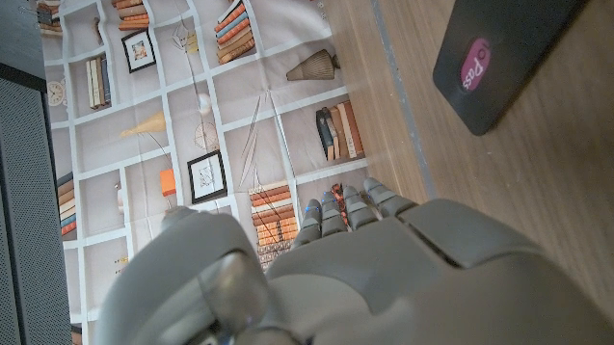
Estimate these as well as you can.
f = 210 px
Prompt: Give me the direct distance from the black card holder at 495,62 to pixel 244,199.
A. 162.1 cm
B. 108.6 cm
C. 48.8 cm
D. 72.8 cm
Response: C

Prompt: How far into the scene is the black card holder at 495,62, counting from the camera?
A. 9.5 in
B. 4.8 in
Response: B

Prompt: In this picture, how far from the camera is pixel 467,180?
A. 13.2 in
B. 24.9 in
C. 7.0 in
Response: C

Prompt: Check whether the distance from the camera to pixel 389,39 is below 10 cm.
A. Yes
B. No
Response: B

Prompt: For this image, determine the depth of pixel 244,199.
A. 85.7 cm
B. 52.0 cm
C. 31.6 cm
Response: B

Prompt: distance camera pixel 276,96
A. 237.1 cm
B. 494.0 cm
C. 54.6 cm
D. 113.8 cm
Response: C

